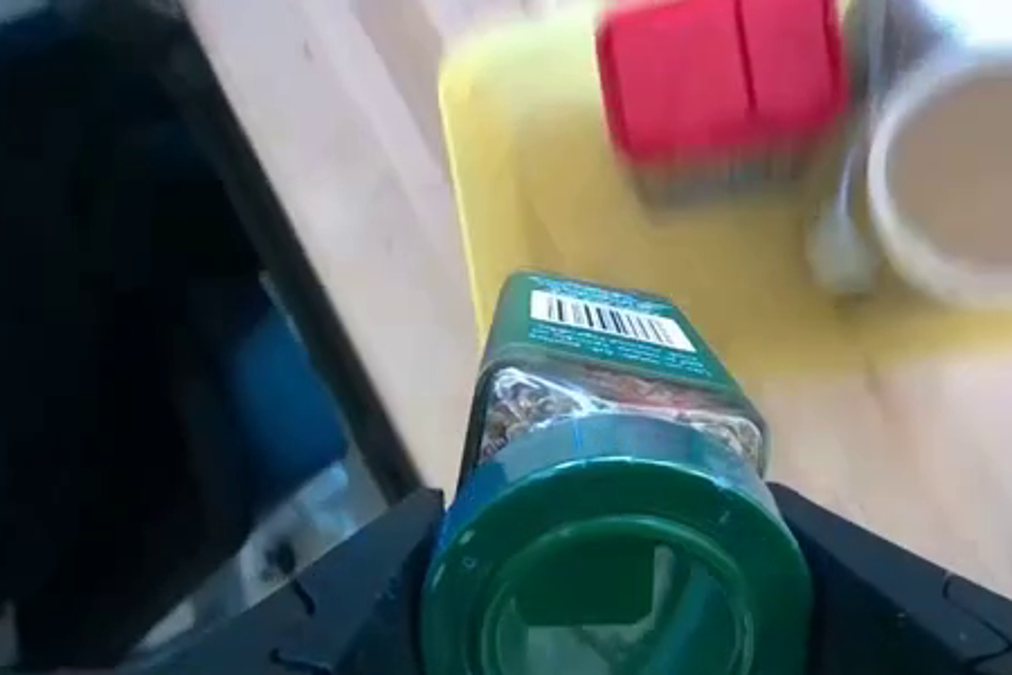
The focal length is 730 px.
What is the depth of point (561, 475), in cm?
7.8
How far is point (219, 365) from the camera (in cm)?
54.5
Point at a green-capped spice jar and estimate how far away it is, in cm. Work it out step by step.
Location: (619, 592)
Edge pixels: (456, 502), (811, 593)
Span in the image = √((811 - 456)² + (593 - 502)²) = 366 px
True span ≈ 4.1 cm
Distance = focal length × true span / span in the image = 730 × 4.1 / 366 = 8.2 cm
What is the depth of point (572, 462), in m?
0.078
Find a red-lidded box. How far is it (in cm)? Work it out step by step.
Location: (723, 68)
Edge pixels: (605, 105), (844, 73)
Span in the image = √((844 - 605)² + (105 - 73)²) = 241 px
True span ≈ 6.6 cm
Distance = focal length × true span / span in the image = 730 × 6.6 / 241 = 20.0 cm
